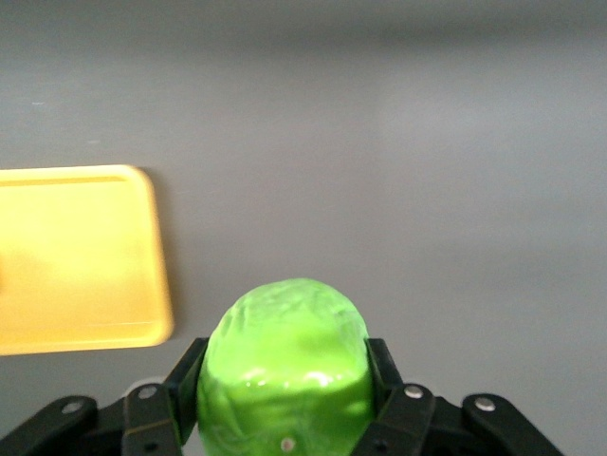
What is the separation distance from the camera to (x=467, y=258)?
0.553 meters

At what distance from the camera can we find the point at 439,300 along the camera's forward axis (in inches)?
22.34

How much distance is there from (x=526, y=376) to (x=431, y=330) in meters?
0.194

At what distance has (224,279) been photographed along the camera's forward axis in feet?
1.785

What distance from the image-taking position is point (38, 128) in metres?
0.483

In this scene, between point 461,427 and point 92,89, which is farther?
point 92,89

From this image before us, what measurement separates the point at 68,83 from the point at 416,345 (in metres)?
0.623

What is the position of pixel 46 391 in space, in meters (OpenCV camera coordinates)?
(-0.409, 0.256, 0.574)

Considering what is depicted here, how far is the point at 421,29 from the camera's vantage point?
47.6 cm

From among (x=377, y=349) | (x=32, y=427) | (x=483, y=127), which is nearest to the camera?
(x=32, y=427)

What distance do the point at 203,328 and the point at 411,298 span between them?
0.322 meters

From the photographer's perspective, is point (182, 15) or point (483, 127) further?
point (483, 127)

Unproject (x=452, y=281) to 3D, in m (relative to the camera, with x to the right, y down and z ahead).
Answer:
(0.225, 0.080, 0.561)

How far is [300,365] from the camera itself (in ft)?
0.369

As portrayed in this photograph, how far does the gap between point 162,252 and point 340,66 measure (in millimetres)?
357

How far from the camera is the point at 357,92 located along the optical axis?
49.1 centimetres

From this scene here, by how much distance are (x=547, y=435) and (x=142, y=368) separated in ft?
2.291

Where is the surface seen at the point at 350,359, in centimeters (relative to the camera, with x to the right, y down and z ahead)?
(1.4, 4.2, 11.8)

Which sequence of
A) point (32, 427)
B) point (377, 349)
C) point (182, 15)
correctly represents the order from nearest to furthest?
1. point (32, 427)
2. point (377, 349)
3. point (182, 15)

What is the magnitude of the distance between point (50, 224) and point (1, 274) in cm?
10.8

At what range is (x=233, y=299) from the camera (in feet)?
1.811

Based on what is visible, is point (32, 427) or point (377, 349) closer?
point (32, 427)

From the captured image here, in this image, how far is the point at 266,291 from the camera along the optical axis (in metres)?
0.153
